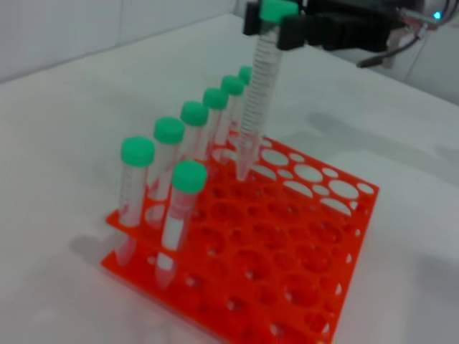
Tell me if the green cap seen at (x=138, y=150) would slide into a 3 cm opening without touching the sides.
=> yes
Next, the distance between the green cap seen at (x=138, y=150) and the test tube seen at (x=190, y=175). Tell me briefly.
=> That's roughly 3.6 cm.
